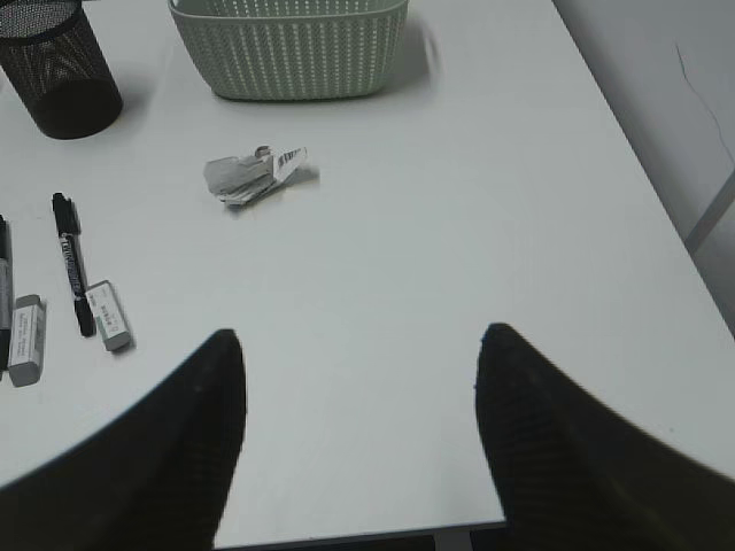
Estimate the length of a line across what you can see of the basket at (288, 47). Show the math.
Real size ~ 16.8 cm
Edge pixels: (187, 51), (395, 51)
Size in the image = 395 - 187 = 208 px
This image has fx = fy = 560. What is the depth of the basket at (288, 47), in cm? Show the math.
Distance = focal length * real size / size in the image = 560 * 16.8 / 208 = 45.2 cm
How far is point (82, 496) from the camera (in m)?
0.06
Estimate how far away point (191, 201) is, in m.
0.43
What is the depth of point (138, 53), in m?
0.54
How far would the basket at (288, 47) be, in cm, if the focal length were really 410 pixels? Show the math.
Distance = focal length * real size / size in the image = 410 * 16.8 / 208 = 33.1 cm
